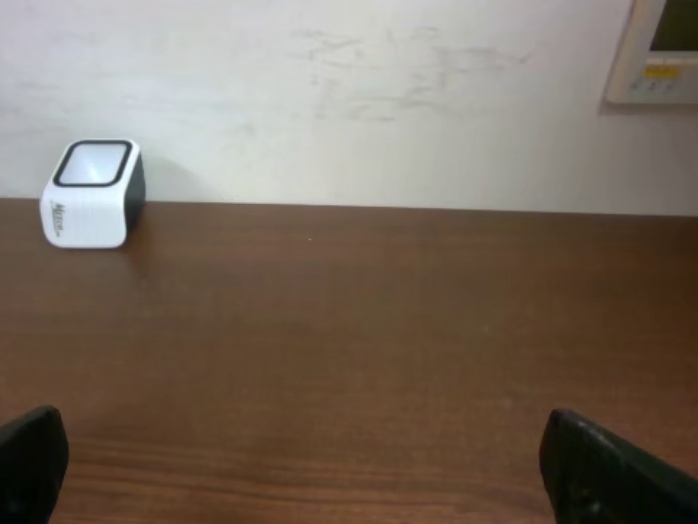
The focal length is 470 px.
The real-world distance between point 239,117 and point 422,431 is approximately 0.419 m.
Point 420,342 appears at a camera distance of 0.397 m.
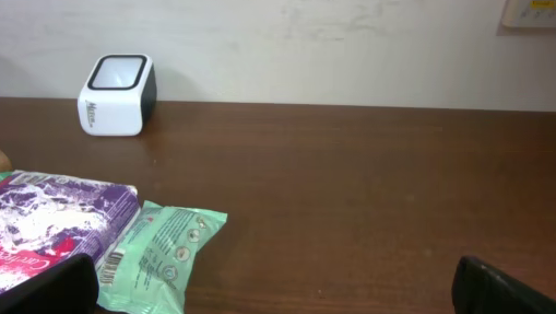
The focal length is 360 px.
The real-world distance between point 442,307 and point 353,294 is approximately 0.070 m.
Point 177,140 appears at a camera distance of 0.509 m.
